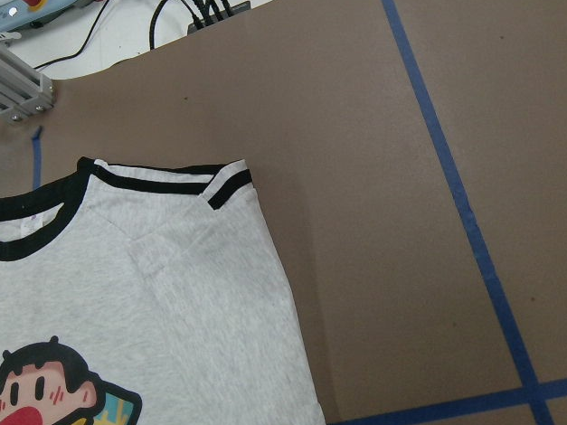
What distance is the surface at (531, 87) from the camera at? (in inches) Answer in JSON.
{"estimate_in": 13.1}

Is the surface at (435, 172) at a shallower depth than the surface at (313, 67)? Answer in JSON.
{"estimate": true}

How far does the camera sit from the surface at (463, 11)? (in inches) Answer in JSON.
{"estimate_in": 14.6}

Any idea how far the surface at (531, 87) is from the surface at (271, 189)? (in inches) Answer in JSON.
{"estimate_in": 8.9}

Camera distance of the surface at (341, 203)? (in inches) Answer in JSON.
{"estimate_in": 13.7}

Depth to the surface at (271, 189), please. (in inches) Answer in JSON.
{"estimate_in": 14.6}

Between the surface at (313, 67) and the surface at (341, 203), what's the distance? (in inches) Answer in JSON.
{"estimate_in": 5.5}

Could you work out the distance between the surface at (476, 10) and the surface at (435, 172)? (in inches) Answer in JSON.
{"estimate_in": 6.2}

